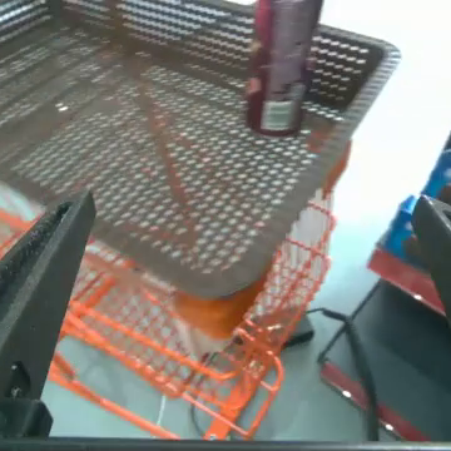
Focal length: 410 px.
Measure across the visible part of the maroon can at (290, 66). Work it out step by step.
True size ≈ 5.6 cm
Edge pixels: (252, 63), (312, 69)
Size in pixels = √((312 - 252)² + (69 - 63)²) = 60 px
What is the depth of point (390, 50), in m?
0.42
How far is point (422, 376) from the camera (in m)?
0.98
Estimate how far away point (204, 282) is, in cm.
27.1
